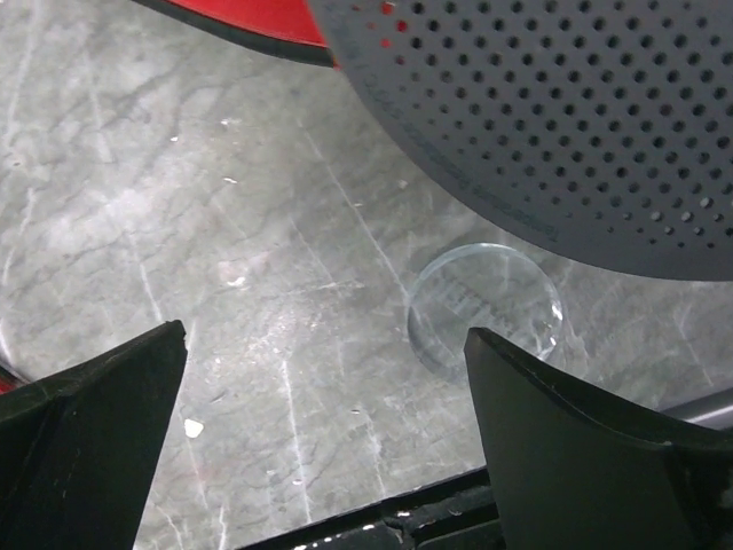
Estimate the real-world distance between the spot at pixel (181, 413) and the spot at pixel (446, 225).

~14.4 centimetres

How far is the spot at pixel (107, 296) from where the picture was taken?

~20.2 centimetres

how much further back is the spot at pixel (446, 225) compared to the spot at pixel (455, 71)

~8.1 centimetres

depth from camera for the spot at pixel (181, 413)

~22.2 centimetres

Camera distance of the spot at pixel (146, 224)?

~19.0 centimetres

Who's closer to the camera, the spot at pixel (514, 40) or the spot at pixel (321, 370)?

the spot at pixel (514, 40)

